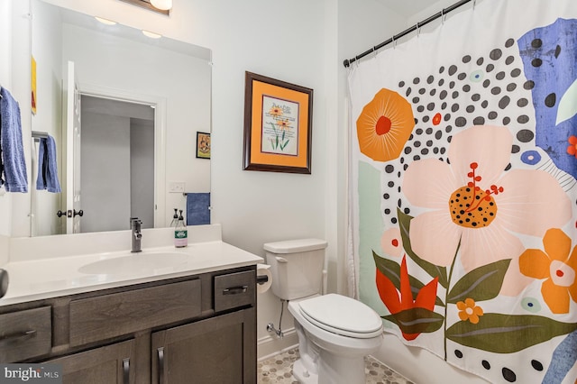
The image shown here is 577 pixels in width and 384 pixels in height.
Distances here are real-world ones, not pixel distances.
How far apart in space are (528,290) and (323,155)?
4.68 feet

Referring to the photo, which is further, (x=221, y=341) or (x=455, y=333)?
(x=455, y=333)

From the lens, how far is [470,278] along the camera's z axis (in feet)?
4.66

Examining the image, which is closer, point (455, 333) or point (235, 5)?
point (455, 333)

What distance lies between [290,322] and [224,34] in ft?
6.42

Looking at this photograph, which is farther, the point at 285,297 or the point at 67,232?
the point at 285,297

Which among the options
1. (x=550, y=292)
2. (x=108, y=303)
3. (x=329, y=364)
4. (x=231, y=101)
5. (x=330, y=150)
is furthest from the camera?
(x=330, y=150)

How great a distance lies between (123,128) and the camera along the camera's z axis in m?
1.48

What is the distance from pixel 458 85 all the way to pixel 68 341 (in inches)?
77.7

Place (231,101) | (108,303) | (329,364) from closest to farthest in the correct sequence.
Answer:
(108,303) < (329,364) < (231,101)

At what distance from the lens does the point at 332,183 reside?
2.17 metres

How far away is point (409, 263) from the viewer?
169 cm

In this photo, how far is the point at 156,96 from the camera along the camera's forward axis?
1562 mm

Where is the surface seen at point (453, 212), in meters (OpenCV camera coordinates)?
(0.86, 0.11, 1.49)

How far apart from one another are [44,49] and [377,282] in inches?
86.2

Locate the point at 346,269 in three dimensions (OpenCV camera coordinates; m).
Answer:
(0.44, 0.59, 2.15)

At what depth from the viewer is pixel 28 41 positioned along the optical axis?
4.12 ft

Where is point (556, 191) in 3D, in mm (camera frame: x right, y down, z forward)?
(1079, -2, 1149)

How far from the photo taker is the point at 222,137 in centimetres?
176

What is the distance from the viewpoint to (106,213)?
143 centimetres

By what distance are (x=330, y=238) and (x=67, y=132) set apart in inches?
67.7

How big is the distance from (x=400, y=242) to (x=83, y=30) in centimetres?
203

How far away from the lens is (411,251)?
1.68 metres
